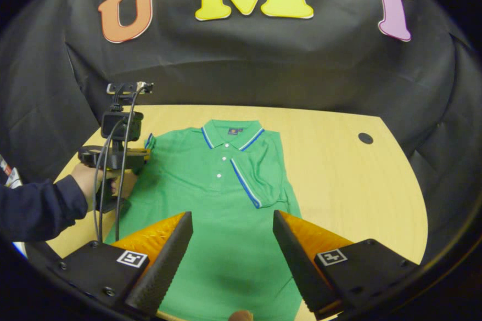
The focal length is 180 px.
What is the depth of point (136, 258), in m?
0.062
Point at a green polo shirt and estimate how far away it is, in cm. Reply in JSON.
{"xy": [213, 172], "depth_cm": 39.9}
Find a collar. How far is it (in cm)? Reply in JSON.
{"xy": [216, 129], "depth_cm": 51.7}
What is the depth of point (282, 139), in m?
0.473
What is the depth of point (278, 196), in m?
0.326
